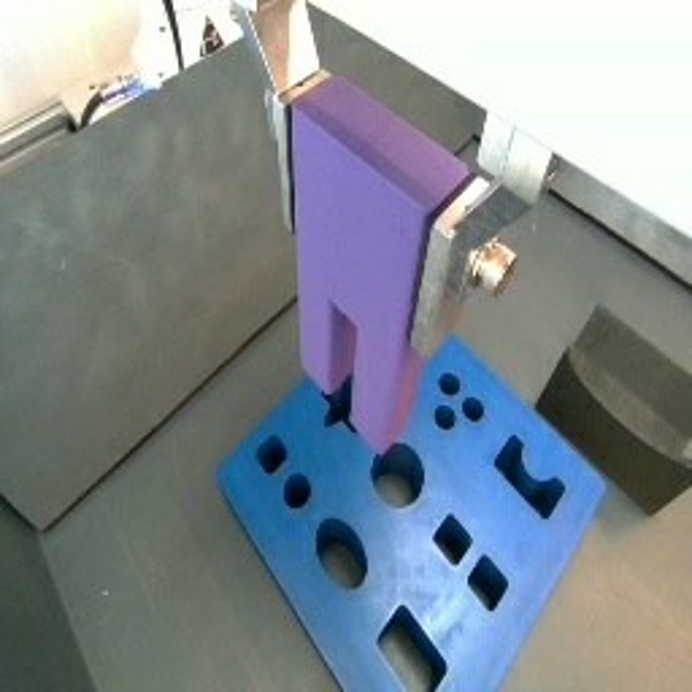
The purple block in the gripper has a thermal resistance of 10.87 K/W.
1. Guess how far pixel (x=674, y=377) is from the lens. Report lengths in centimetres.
about 40.3 centimetres
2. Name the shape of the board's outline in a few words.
Four-sided, like a square or rectangle
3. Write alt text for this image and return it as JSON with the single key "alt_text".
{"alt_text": "Gripper jaws holding a purple forked block over a blue board with cut-out holes"}
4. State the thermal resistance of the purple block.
10.87 K/W
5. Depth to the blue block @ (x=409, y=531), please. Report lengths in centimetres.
about 32.3 centimetres
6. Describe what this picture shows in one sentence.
A metal gripper holds a purple two-pronged block above a blue board with variously shaped holes, with a dark curved block resting on the grey surface nearby.
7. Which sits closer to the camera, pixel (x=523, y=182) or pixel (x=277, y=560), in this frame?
pixel (x=523, y=182)
